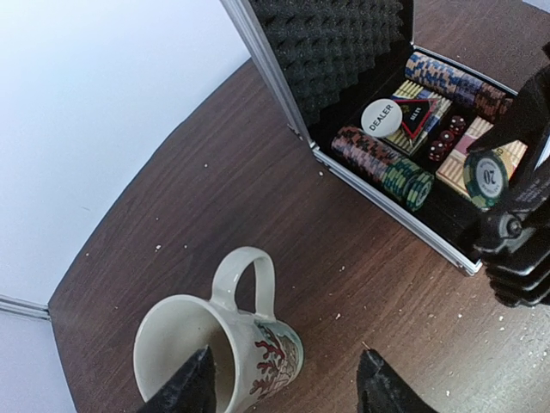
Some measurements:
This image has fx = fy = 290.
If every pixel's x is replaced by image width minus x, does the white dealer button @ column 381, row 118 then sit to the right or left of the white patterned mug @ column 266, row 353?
left
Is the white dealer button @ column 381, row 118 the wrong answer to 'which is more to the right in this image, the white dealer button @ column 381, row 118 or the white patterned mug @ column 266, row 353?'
no
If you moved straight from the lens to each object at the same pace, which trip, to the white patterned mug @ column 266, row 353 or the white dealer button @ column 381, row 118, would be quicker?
the white patterned mug
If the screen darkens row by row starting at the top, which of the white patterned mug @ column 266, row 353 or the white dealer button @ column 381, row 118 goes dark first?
the white dealer button
